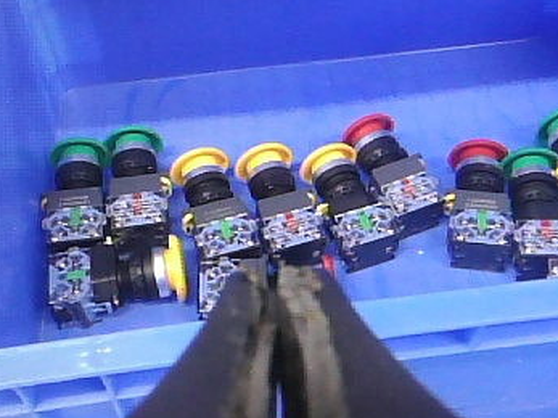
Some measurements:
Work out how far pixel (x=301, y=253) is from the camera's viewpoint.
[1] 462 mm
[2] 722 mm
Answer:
[1]
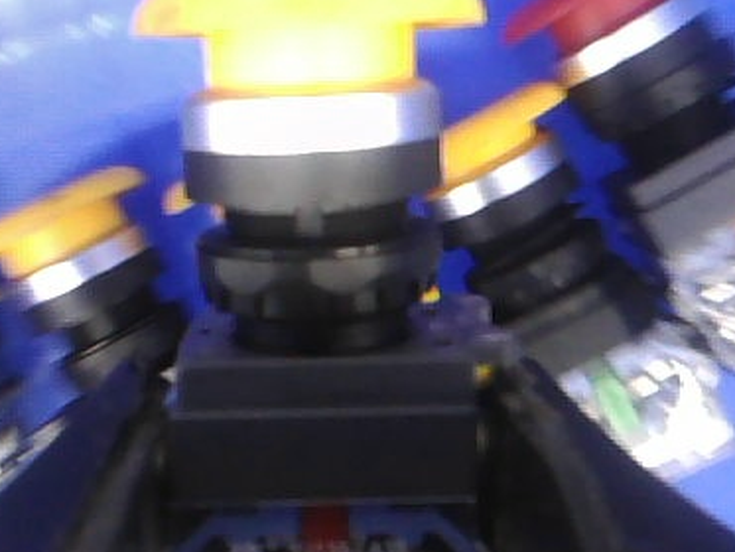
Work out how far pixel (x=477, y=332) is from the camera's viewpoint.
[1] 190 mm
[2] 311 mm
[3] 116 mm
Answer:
[3]
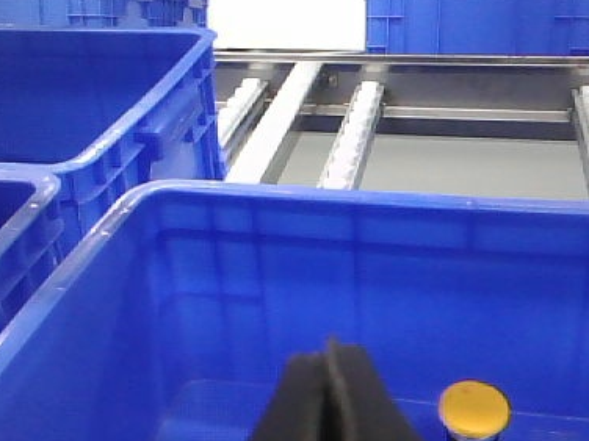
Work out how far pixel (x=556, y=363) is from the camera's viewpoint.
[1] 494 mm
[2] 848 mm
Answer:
[1]
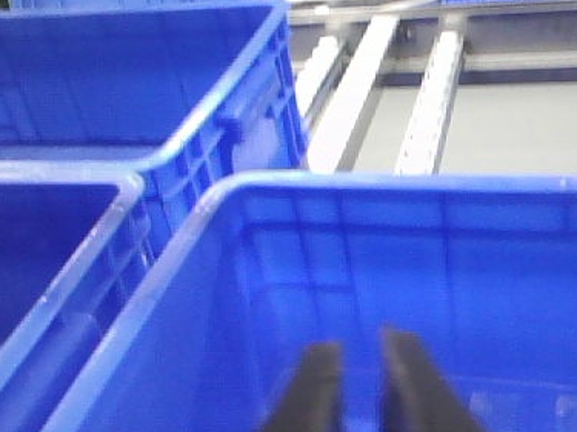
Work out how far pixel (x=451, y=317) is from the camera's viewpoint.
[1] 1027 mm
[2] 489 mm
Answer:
[2]
